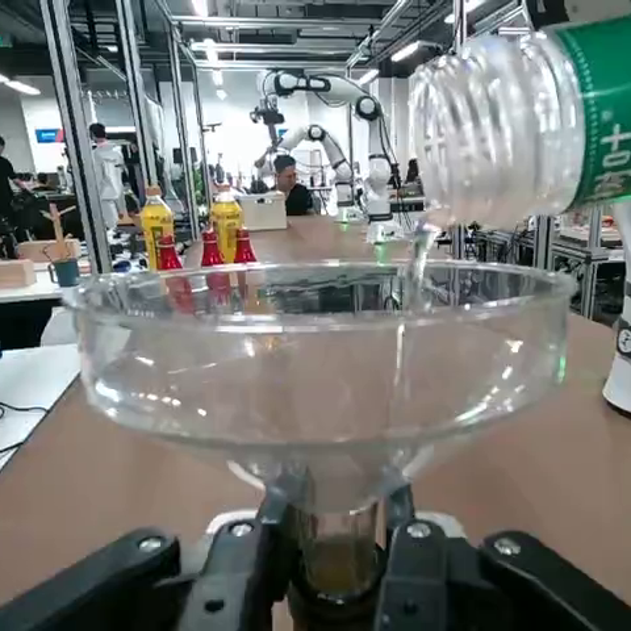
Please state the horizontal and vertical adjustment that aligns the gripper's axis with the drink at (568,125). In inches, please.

Right 2.9 inches, up 4.5 inches

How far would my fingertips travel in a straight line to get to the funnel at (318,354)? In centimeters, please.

Roughly 8.2 centimeters

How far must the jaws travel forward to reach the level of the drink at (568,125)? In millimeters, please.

Roughly 31 millimeters

